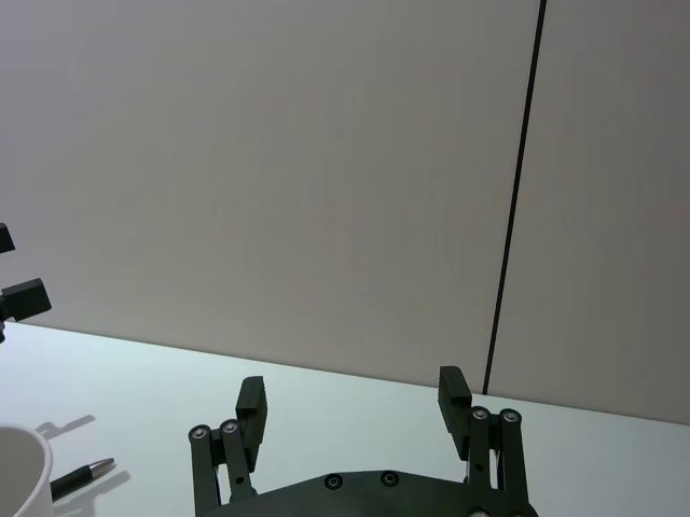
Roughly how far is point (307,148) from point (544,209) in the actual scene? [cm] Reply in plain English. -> Around 19.9 centimetres.
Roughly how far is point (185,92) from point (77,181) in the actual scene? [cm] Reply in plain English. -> Around 16.5 centimetres.
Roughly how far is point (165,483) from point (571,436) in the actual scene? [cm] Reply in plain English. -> Around 32.3 centimetres.
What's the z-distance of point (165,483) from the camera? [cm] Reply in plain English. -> Looks like 31.1 centimetres.
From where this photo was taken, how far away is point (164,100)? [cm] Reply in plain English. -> The depth is 38.3 centimetres.
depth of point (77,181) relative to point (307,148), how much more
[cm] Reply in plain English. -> My estimate is 7.4 centimetres.
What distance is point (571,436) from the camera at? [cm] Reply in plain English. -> Around 34.7 centimetres.
